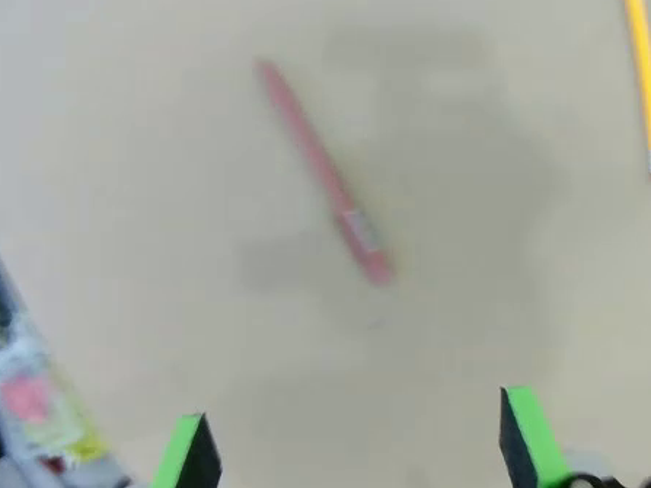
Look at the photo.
what's the real distance the point at [96, 388] to the point at [278, 67]
26.7 centimeters
is the camera less than 10 centimeters away from the point at [564, 178]
no
Where along the depth axis is the point at [34, 415], counting from the camera?
132.7 centimeters
By what amount is the point at [299, 394] deeper than the point at [600, 244]?
6.1 centimeters
